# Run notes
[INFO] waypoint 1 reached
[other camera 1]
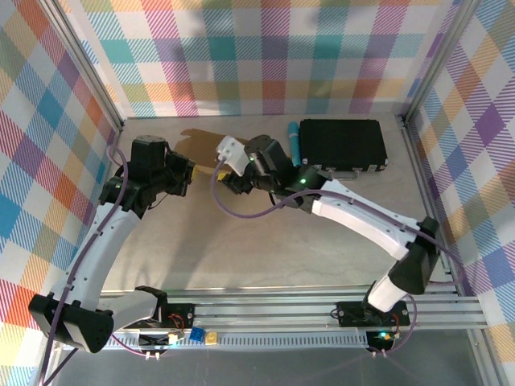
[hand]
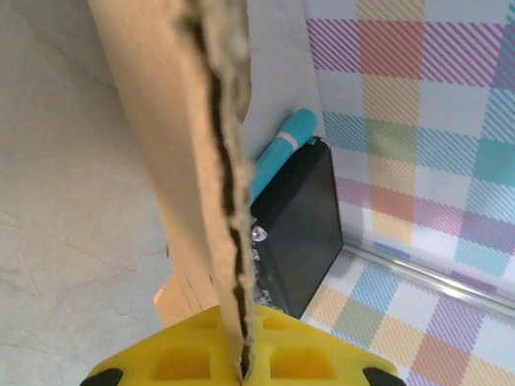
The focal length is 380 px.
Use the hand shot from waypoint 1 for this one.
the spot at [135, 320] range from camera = 17.9 inches
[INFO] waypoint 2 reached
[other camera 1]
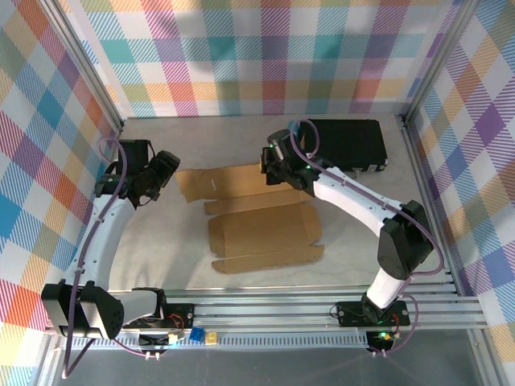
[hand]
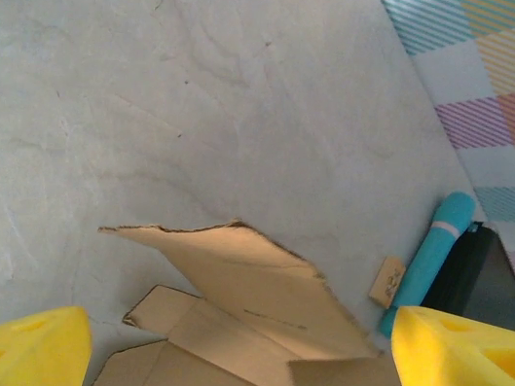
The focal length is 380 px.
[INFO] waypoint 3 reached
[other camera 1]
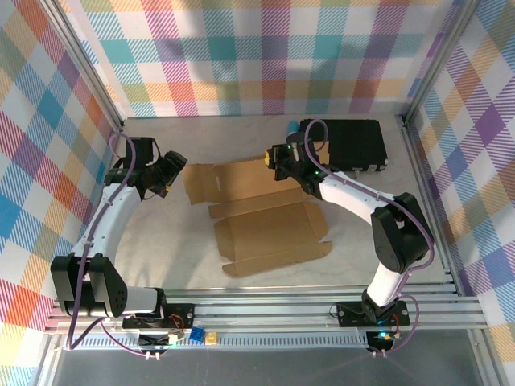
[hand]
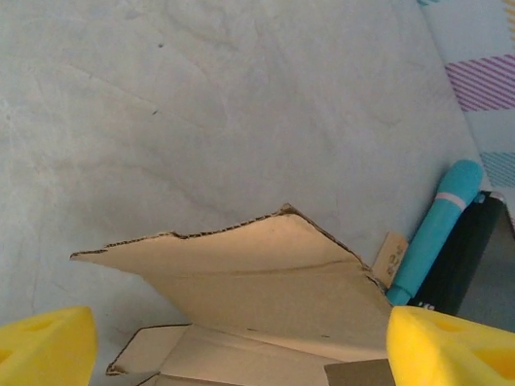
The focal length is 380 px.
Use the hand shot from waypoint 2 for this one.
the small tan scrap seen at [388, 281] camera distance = 19.4 inches
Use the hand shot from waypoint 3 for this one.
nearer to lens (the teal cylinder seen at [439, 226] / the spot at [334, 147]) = The spot at [334, 147]
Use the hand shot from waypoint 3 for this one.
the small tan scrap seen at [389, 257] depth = 18.0 inches
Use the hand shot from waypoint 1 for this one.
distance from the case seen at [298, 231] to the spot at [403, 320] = 17.1 inches
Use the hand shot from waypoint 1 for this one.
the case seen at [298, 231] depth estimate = 23.5 inches
